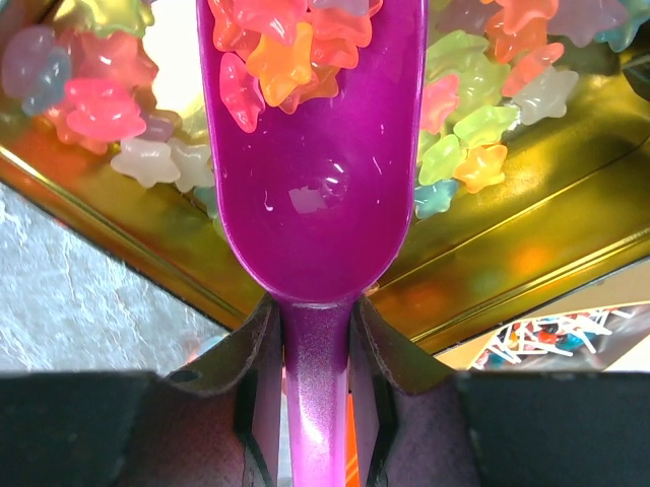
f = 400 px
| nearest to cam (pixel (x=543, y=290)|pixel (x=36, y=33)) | pixel (x=36, y=33) |
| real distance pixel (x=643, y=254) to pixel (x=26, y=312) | 271 mm |
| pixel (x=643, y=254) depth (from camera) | 139 mm |
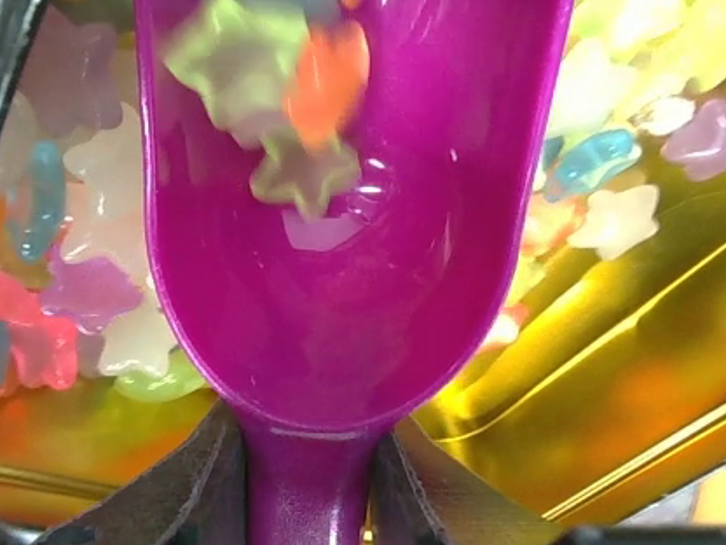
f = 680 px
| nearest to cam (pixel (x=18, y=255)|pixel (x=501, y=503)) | pixel (x=501, y=503) |
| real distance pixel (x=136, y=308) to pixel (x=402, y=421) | 67 mm |
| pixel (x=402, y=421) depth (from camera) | 118 mm |
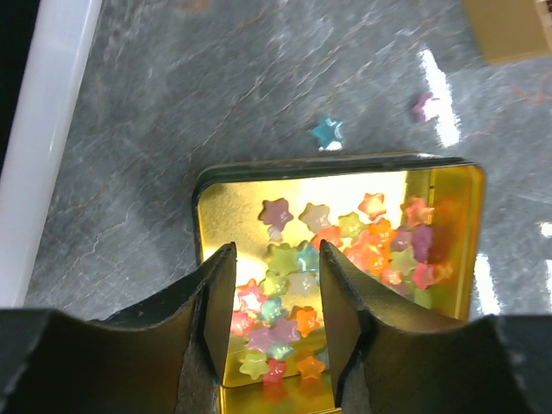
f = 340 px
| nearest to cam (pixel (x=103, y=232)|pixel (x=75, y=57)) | pixel (x=75, y=57) |
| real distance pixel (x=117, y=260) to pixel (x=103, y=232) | 20 mm |
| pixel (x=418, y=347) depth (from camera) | 48 mm |
